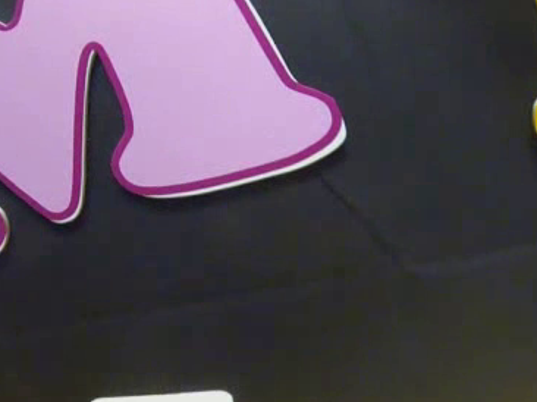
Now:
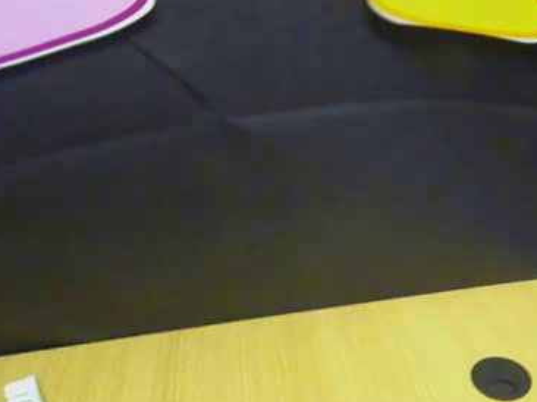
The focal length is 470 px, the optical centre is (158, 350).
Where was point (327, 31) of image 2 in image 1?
[497, 163]
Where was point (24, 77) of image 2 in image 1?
[210, 206]
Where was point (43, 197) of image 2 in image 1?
[216, 332]
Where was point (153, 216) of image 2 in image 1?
[324, 357]
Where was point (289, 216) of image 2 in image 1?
[452, 358]
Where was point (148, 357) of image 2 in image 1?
out of view
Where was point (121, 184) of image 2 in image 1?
[297, 324]
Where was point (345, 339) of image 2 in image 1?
out of view
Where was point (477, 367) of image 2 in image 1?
out of view
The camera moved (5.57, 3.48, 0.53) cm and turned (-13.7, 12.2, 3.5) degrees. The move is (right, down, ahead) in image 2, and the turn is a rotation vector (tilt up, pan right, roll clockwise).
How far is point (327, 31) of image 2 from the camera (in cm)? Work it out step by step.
Same point in image 1: (497, 163)
Lens distortion: too large to triangulate
Depth ≈ 23.5 cm
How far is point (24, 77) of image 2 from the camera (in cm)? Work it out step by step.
Same point in image 1: (210, 206)
Lens distortion: too large to triangulate
Depth ≈ 26.4 cm
